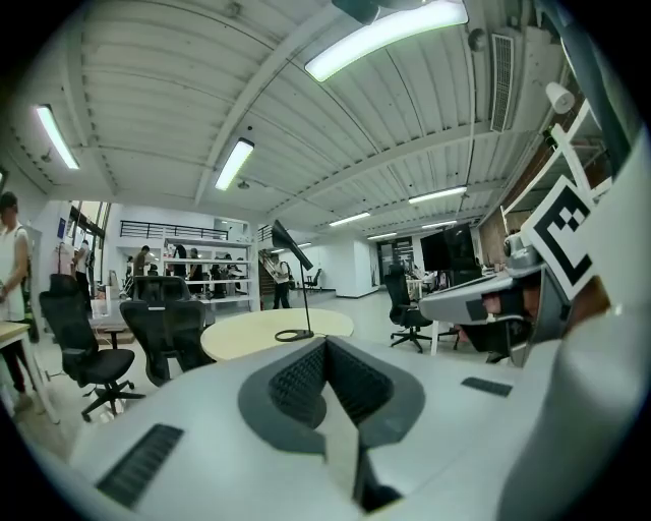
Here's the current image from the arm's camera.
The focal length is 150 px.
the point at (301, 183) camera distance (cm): 296
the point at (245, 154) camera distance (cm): 152
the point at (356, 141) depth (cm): 190
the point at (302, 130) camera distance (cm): 166
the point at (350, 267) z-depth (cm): 572
